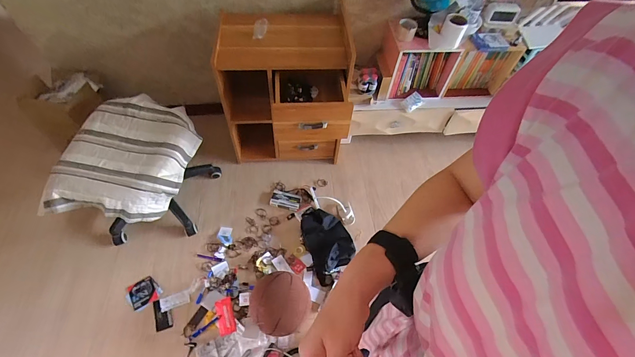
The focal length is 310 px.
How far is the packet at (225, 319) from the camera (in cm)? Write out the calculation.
Opposite edges: (221, 298), (229, 334)
Physical size parallel to the image plane: about 14.8 cm
Apparent size = sqrt((229 - 221)^2 + (334 - 298)^2) = 37 px
Distance = focal length * physical size / apparent size = 310 * 14.8 / 37 = 124.0 cm
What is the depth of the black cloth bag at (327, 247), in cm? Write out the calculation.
Opposite edges: (305, 210), (331, 283)
Physical size parallel to the image plane: about 35.3 cm
Apparent size = sqrt((331 - 305)^2 + (283 - 210)^2) = 77 px
Distance = focal length * physical size / apparent size = 310 * 35.3 / 77 = 142.1 cm
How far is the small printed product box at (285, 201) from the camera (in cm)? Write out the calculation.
Opposite edges: (271, 197), (300, 204)
Physical size parallel to the image plane: about 15.1 cm
Apparent size = sqrt((300 - 271)^2 + (204 - 197)^2) = 30 px
Distance = focal length * physical size / apparent size = 310 * 15.1 / 30 = 156.0 cm
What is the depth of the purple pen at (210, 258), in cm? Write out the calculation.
Opposite edges: (196, 254), (224, 260)
Physical size parallel to the image plane: about 12.6 cm
Apparent size = sqrt((224 - 196)^2 + (260 - 254)^2) = 29 px
Distance = focal length * physical size / apparent size = 310 * 12.6 / 29 = 134.7 cm
